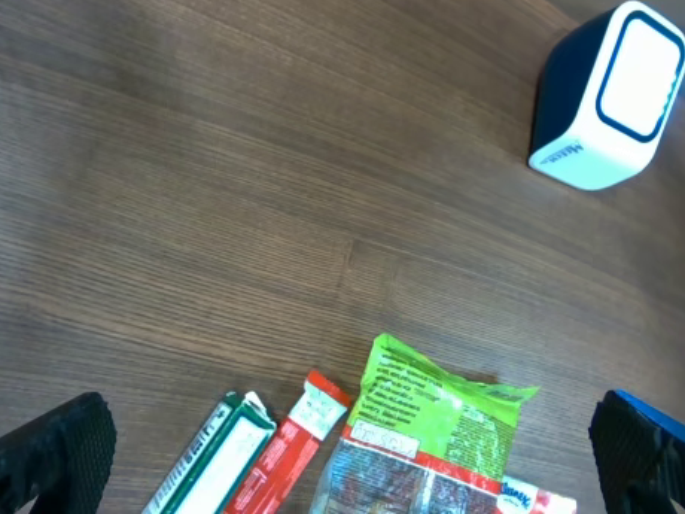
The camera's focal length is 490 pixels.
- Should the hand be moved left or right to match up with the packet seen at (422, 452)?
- Right, as far as I can tell.
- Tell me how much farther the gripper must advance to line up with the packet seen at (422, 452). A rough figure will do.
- 0.15 m ahead.
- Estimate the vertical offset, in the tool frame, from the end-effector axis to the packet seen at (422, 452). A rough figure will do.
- Approximately 0.18 m down.
